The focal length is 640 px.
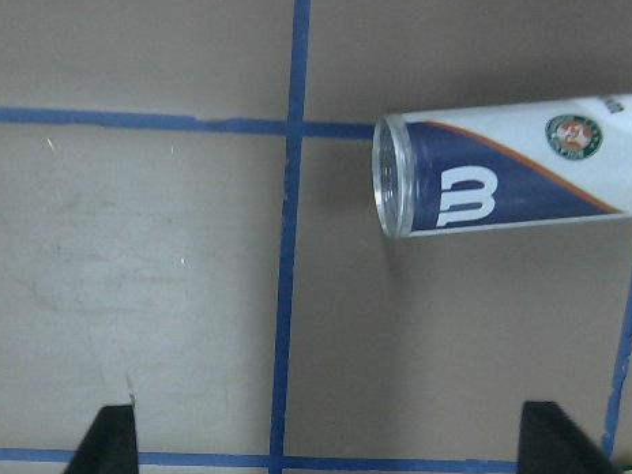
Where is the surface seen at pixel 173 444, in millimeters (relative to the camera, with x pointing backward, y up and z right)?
(-442, -148, -101)

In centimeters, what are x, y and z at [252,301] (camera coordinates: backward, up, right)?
(-42.8, -4.4, -4.3)

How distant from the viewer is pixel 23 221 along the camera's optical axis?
40.5cm

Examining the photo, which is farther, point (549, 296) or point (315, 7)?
point (549, 296)

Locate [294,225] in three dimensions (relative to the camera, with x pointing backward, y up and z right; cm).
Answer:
(-42.1, 0.8, -1.4)

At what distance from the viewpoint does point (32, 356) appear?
422mm

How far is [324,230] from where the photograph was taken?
42.3cm

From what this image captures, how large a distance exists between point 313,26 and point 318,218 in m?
0.120

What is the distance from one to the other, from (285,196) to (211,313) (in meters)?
0.094

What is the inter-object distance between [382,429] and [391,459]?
0.082ft

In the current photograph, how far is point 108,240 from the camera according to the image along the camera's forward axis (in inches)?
16.21

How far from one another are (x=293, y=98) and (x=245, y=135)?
38 millimetres

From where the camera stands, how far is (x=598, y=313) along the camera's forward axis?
1.476ft

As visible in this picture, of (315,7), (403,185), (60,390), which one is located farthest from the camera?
(60,390)

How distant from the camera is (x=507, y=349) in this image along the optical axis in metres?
0.449

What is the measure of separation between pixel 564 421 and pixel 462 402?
1.098 ft

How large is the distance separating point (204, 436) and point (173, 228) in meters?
0.151

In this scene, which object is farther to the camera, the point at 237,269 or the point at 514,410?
the point at 514,410

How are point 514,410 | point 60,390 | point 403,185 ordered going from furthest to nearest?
point 514,410 → point 60,390 → point 403,185

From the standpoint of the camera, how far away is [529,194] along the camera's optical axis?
35.4 centimetres

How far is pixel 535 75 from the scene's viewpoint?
1.367 feet

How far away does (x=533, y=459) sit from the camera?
5.41 inches

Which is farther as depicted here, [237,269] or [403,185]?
[237,269]
